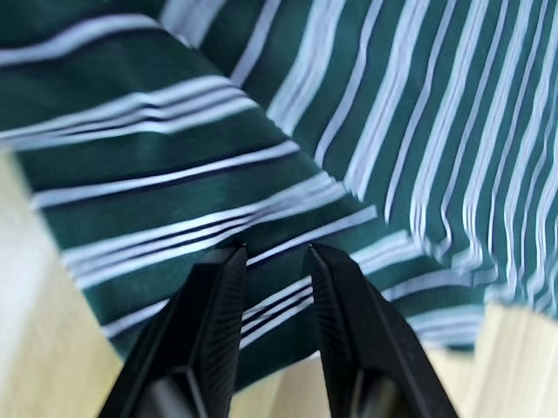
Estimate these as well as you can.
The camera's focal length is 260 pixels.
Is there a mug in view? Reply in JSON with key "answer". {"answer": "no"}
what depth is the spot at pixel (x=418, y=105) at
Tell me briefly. Looks like 13.0 cm.
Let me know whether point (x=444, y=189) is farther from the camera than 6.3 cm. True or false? true
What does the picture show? A black gripper is over a dark green cloth with white stripes, lying on a light wooden surface.
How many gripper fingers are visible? Two gripper fingers are visible.
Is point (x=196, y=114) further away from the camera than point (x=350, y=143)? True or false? false
